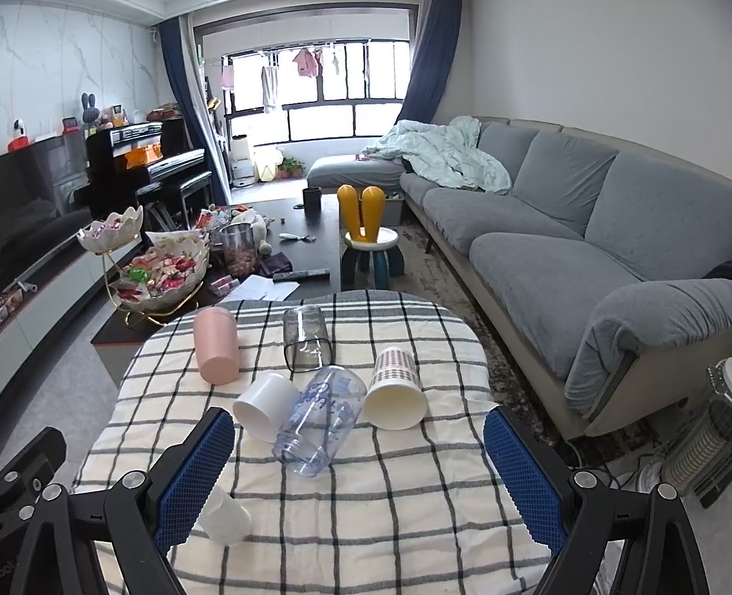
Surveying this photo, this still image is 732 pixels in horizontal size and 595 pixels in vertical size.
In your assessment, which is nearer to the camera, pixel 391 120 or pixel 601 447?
pixel 601 447

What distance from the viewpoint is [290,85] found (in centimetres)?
378.1

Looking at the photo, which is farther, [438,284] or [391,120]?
[391,120]

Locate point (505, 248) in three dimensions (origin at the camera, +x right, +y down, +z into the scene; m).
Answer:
(0.472, -0.169, 1.043)

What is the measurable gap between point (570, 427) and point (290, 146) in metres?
4.688

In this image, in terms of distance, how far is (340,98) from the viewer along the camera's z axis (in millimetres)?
4016

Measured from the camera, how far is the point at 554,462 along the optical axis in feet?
0.233

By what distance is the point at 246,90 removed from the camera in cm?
361.8

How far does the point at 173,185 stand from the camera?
7.406 feet

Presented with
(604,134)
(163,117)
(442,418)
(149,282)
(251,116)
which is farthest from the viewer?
(251,116)

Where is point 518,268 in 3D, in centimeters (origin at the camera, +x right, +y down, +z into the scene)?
(46.5, -9.5, 93.7)

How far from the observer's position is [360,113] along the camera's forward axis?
4.184m

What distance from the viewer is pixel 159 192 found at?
2.208 meters

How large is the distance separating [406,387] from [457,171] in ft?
6.406

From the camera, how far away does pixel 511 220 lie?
1.310 metres

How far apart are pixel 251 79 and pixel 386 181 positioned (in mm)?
2809

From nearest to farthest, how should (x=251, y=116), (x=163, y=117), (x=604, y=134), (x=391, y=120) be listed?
1. (x=604, y=134)
2. (x=163, y=117)
3. (x=251, y=116)
4. (x=391, y=120)

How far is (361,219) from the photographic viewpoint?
1492mm

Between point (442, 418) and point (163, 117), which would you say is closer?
point (442, 418)

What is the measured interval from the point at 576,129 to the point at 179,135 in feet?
11.413

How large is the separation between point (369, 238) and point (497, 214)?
58.5cm

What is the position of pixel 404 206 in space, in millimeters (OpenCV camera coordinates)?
(294, -699, 2475)

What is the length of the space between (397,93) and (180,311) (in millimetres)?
4530
